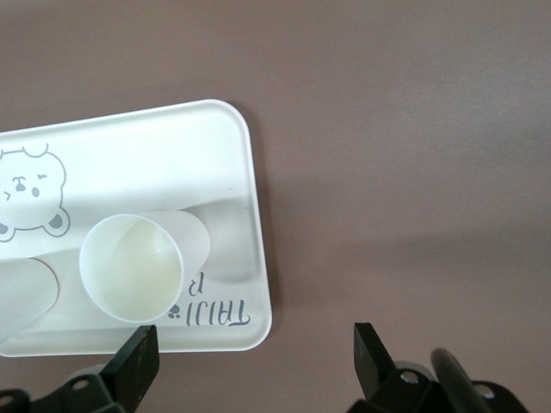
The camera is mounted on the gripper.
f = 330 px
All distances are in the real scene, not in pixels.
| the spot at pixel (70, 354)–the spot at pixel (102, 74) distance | 27.5 cm |
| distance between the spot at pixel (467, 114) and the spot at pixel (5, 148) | 41.5 cm |
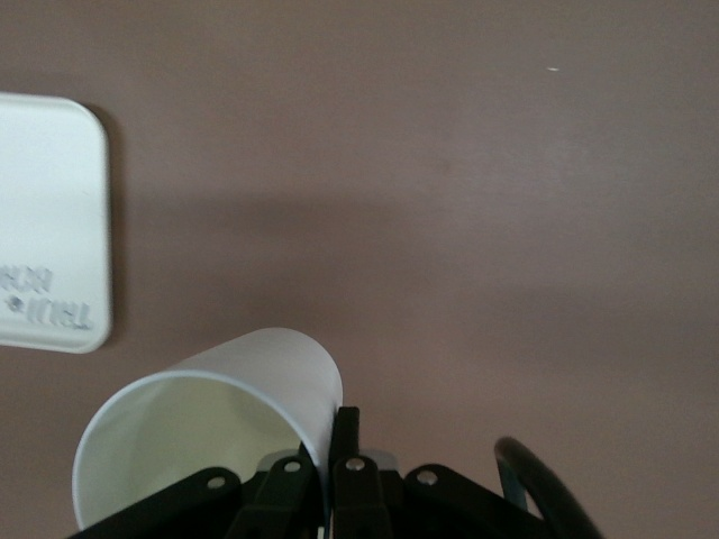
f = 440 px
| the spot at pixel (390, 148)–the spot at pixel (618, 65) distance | 18.3 cm |
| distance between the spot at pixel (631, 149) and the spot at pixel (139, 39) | 40.3 cm |
